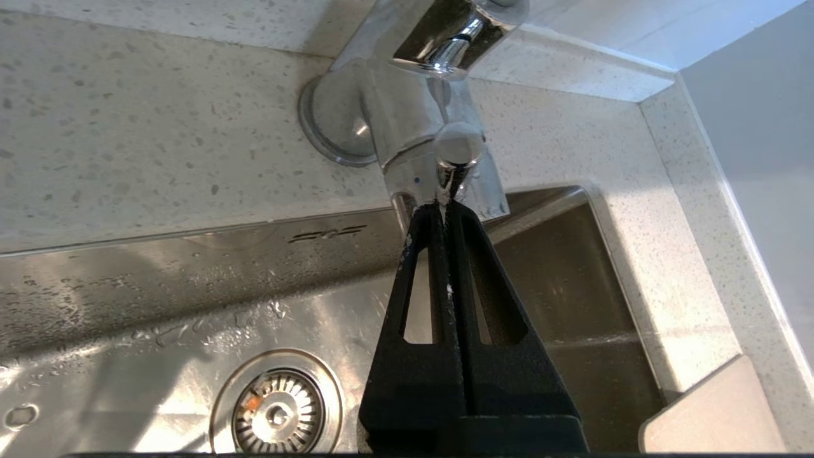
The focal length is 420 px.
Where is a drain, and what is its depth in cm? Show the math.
Pixel: (278, 409)
Endpoints: (234, 411), (322, 410)
Apparent size = √((322 − 234)² + (411 − 410)²) = 88 px
True size ≈ 7.8 cm
Distance = focal length × true size ÷ apparent size = 420 × 7.8 ÷ 88 = 37.2 cm
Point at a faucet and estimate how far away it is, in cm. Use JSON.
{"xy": [388, 113], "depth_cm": 17.1}
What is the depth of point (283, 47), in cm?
22.5
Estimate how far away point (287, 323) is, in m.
0.393
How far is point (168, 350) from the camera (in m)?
0.337
